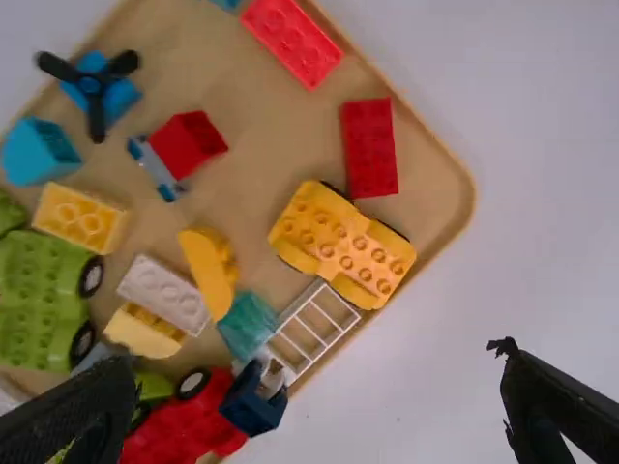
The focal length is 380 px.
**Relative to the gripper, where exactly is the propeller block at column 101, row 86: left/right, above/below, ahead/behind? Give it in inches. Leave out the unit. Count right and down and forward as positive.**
-5.2, -2.1, +6.9

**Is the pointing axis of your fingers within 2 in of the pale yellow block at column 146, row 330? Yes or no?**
no

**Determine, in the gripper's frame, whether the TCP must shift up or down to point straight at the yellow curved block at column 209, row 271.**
down

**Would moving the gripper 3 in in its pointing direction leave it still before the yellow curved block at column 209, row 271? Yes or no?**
yes

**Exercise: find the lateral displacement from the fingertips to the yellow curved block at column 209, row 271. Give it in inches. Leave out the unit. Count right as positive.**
-2.8

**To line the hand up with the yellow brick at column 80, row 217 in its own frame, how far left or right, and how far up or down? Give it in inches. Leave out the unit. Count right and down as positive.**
-6.0, +0.9

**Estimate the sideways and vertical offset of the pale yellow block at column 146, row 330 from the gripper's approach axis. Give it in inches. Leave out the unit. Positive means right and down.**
-4.5, +3.6

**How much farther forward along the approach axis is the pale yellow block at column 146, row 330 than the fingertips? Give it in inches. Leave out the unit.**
4.9

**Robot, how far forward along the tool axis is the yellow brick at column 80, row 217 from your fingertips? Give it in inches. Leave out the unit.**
6.0

